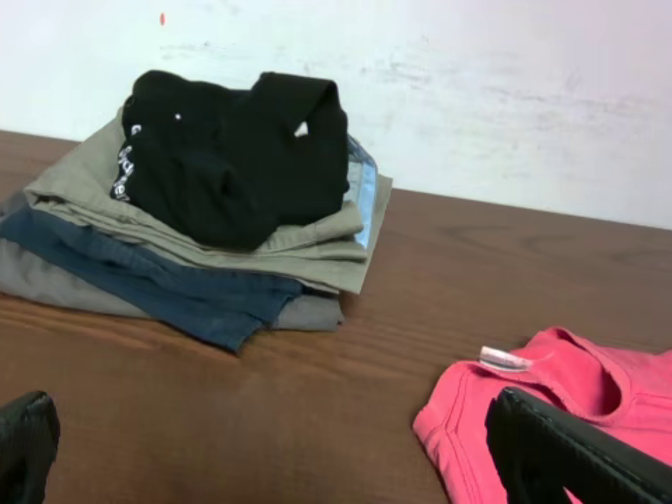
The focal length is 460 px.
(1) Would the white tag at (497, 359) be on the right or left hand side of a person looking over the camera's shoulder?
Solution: right
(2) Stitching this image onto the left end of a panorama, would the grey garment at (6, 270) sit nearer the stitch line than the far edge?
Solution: no
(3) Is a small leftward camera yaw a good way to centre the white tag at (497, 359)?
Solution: no
